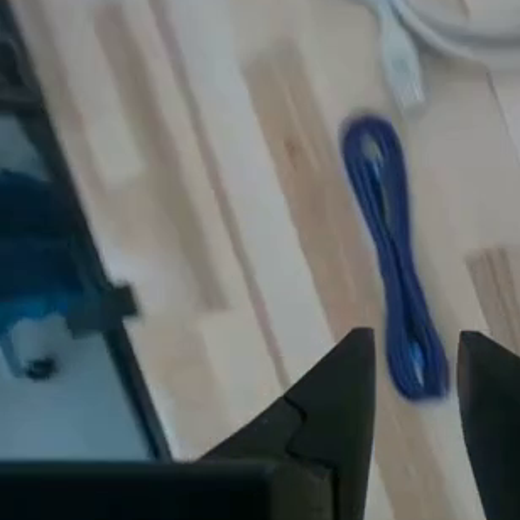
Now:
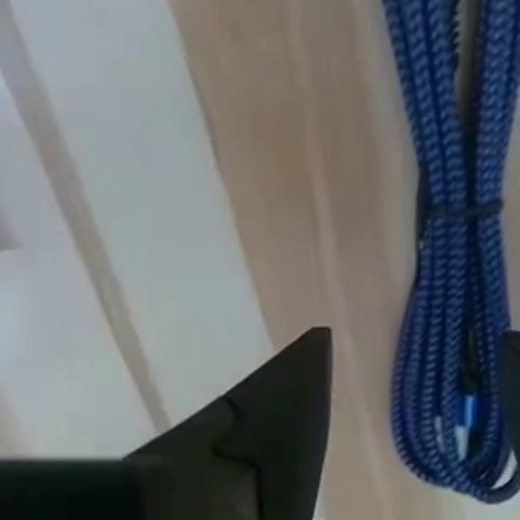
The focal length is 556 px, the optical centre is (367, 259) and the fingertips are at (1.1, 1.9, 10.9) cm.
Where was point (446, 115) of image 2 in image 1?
[382, 229]
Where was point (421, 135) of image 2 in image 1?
[372, 235]
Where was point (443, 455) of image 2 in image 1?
[409, 387]
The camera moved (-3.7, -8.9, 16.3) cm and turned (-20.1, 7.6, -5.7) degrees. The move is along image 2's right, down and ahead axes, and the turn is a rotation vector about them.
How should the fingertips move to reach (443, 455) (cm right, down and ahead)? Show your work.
Same point in image 1: (409, 387)
Lens distortion: small
Corrected for the turn = (409, 387) rotated by (20.1, -7.6, 5.7) degrees = (331, 189)
Shift in y = 189 - 455 = -266 px
Pixels from centre = 189 - 259 = -70 px
Depth = (focal length * move down - pixels from centre * move ahead) / shift = (556 * (-8.9) - (-70) * 16.3) / (-266) = (-4948.4 - (-1141)) / (-266) = -3807.4 / (-266) = 14.3 cm
Right of the camera = (x - centre x) * depth / focal length = (443 - 367) * 14.3 / 556 = 2.0 cm
Down from the camera = (y - centre y) * depth / focal length = (455 - 259) * 14.3 / 556 = 5.0 cm
Offset = (right, down, depth) - fingertips = (2.0, 5.0, 14.3) - (1.1, 1.9, 10.9) = (0.9, 3.1, 3.4) cm
Is that point where the fingertips would close? no
